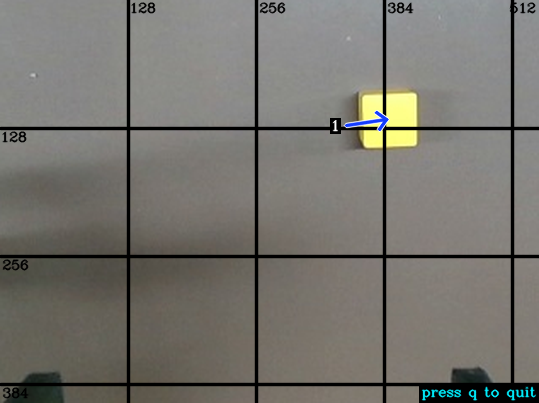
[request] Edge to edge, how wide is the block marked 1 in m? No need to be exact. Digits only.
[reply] 0.06
